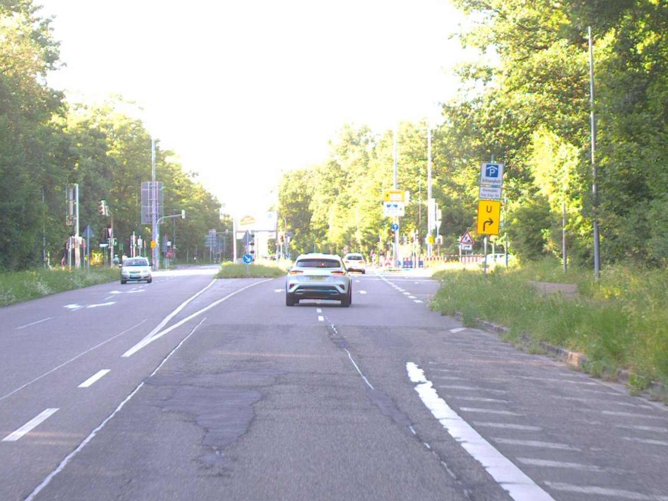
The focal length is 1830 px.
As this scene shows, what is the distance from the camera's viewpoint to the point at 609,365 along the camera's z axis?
23390 millimetres

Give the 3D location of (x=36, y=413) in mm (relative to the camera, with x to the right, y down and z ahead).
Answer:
(-2868, 1562, 17601)

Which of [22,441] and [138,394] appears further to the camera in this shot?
[138,394]

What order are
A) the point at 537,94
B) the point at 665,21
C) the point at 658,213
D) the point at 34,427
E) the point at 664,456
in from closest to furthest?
the point at 664,456
the point at 34,427
the point at 665,21
the point at 658,213
the point at 537,94

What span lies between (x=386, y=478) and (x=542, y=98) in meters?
54.0

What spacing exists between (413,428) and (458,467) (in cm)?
294

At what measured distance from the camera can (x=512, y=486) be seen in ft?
41.0

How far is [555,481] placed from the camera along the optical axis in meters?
12.9

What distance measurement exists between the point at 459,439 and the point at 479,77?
2171 inches

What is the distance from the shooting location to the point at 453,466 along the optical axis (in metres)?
13.8

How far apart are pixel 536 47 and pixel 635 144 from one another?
905cm

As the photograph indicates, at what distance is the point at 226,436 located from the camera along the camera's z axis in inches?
615

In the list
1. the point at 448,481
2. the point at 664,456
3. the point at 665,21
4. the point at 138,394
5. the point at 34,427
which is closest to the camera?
the point at 448,481

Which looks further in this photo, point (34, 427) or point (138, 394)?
point (138, 394)

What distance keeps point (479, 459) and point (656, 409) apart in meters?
5.65

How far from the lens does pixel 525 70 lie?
67.2 meters

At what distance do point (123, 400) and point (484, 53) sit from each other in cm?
5195

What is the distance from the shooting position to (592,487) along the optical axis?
40.8 ft

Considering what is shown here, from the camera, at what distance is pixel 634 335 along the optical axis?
77.7 ft

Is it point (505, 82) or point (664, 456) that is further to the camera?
point (505, 82)

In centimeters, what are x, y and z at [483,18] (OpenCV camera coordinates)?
(567, -874, 6935)

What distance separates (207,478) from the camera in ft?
41.9

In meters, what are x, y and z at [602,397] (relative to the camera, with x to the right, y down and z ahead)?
(3.03, 1.65, 20.68)
